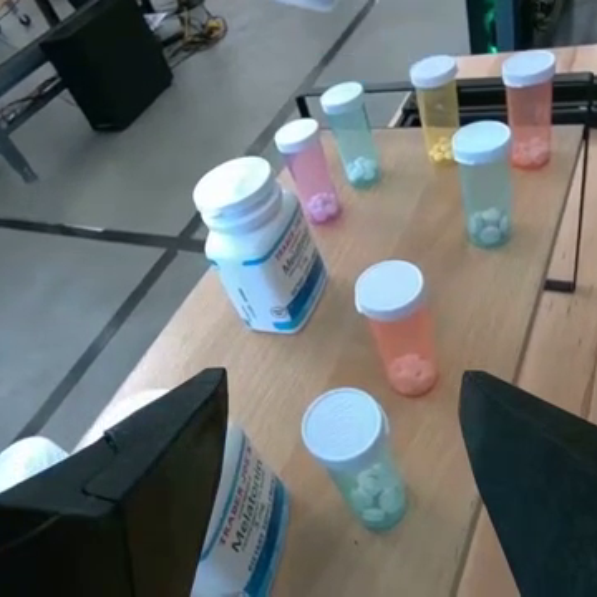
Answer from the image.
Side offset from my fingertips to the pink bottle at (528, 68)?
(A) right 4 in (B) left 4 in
(A)
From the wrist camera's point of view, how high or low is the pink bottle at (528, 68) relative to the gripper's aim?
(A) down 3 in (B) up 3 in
(B)
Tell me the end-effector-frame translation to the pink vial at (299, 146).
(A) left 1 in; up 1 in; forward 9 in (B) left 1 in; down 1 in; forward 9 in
(A)
